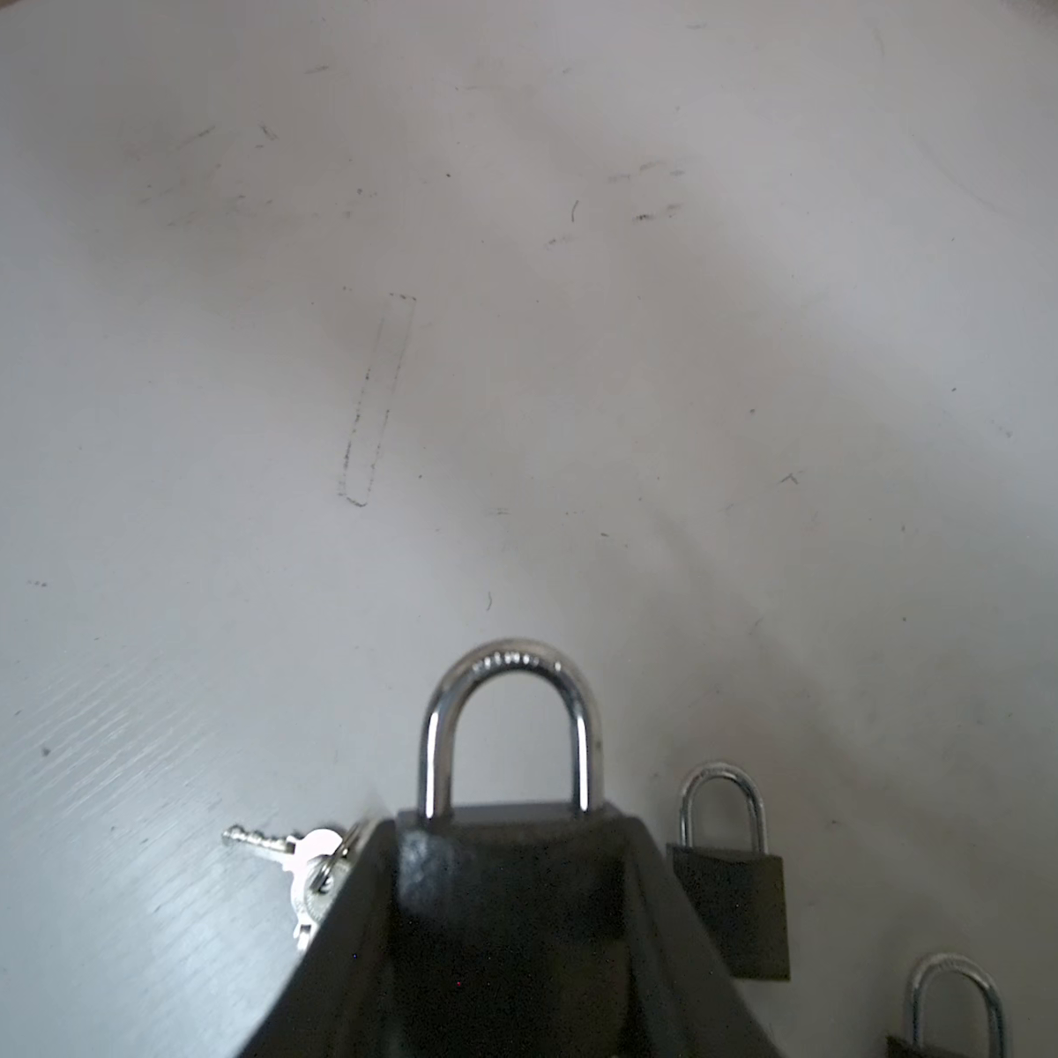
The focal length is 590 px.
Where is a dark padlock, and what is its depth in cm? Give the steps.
Pixel: (510, 957)
Edge pixels: (397, 849), (623, 849)
Apparent span = 623 - 397 = 226 px
Physical span ≈ 3.2 cm
Depth = focal length × physical span / apparent span = 590 × 3.2 / 226 = 8.4 cm
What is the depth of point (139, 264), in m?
0.257
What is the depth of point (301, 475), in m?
0.222
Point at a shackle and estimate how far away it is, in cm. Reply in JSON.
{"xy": [499, 663], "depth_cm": 9.8}
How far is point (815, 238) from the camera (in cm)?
26.1
